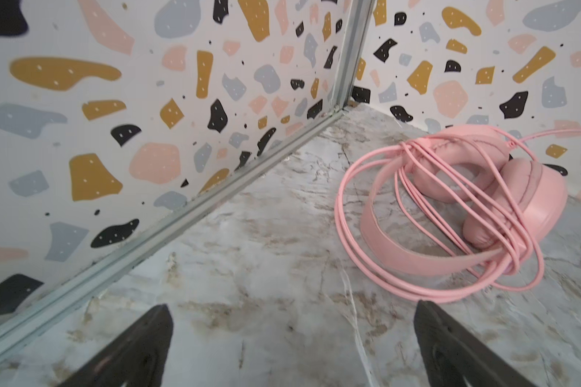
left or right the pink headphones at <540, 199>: Right.
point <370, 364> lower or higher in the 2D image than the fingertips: Lower.
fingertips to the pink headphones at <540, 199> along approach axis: 13 cm.
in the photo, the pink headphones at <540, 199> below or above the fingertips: Above.
